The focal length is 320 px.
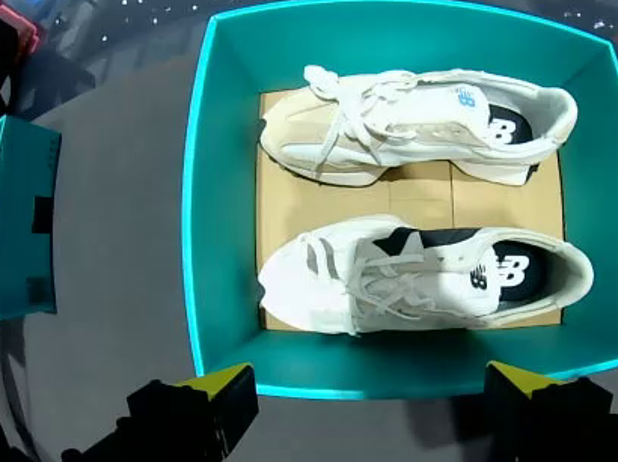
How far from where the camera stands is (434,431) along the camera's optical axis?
303mm

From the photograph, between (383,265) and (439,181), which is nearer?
(383,265)

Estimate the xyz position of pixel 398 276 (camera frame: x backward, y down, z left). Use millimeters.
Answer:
(-228, 33, -66)

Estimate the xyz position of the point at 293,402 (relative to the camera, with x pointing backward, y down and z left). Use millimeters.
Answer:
(-335, 198, 26)

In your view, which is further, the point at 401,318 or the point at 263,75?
the point at 263,75

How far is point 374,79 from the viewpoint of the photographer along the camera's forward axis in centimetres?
23.8

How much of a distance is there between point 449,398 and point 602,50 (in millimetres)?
416

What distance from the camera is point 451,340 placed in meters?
0.26

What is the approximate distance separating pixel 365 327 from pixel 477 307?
90 millimetres

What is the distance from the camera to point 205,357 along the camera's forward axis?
0.705 ft

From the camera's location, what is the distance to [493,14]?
0.604 ft

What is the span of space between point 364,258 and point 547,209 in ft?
0.76

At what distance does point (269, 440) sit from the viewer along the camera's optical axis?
0.34 metres

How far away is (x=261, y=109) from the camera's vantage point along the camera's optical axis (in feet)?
1.16

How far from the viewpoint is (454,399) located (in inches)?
11.88

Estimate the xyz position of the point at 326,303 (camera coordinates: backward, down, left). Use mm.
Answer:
(-256, 59, -13)

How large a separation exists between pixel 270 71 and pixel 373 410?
38.9 centimetres

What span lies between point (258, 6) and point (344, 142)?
0.14 meters

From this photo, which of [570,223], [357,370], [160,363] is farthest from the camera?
[160,363]

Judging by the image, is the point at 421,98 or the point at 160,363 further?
the point at 160,363

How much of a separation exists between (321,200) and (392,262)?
12.7 cm

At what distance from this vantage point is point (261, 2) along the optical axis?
1.214ft

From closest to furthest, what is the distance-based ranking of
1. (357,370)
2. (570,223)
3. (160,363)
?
(357,370) → (570,223) → (160,363)
